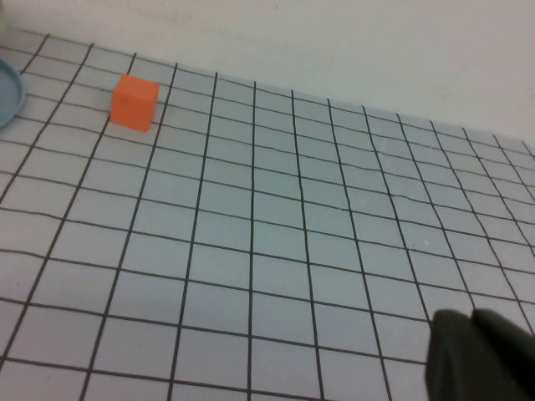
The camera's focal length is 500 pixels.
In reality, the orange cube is 4 centimeters wide.
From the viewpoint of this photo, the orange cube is 46 centimeters away.
